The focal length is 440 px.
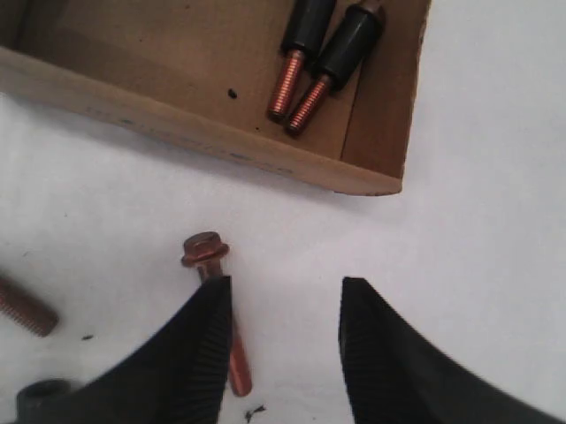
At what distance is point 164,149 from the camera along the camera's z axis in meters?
0.183

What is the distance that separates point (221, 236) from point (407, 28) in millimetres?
117

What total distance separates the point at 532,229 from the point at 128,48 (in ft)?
0.839

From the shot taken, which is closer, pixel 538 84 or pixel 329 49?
pixel 329 49

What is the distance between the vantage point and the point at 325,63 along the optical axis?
193mm

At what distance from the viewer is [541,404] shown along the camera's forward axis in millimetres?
279

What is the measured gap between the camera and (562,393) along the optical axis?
288mm

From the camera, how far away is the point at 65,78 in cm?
11.4

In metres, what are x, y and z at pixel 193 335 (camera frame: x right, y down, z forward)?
(-0.018, 0.028, 0.085)

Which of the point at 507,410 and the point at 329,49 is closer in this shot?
the point at 507,410

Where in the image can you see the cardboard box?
(221, 146)

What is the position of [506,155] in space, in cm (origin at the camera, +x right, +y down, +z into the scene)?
(13.7, -2.3, 27.0)

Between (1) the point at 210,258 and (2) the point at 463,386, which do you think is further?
(1) the point at 210,258

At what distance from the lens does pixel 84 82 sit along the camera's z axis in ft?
0.380

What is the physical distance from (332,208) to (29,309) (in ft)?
0.443

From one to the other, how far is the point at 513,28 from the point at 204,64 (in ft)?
0.667

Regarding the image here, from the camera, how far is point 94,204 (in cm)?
17.2

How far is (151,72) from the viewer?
180 millimetres
